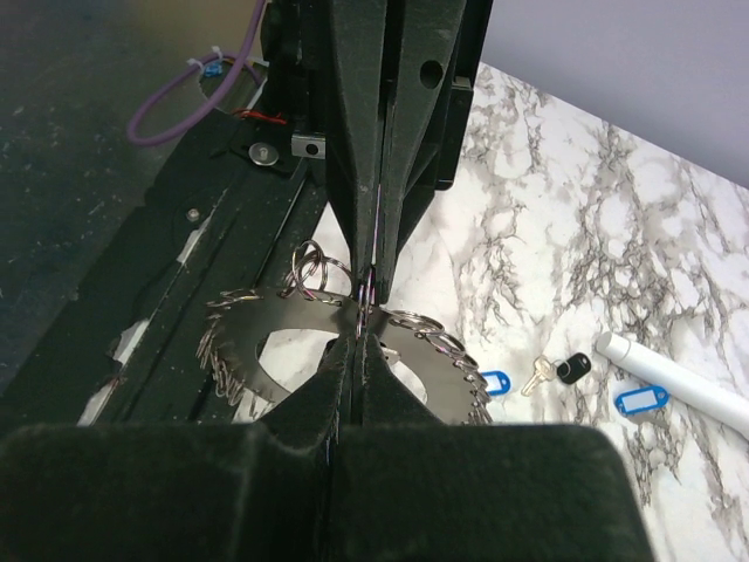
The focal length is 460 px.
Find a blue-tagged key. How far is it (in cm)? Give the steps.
Position in the image: (646, 398)
Edges: (617, 406), (667, 393)
Size in the image = √((667 - 617)² + (406 - 393)²) = 52 px
Actual size ≈ 4.8 cm
Depth = focal length · actual size / size in the image = 460 · 4.8 / 52 = 42.5 cm
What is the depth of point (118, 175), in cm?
41.9
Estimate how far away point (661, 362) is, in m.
0.470
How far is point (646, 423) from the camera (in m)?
0.467
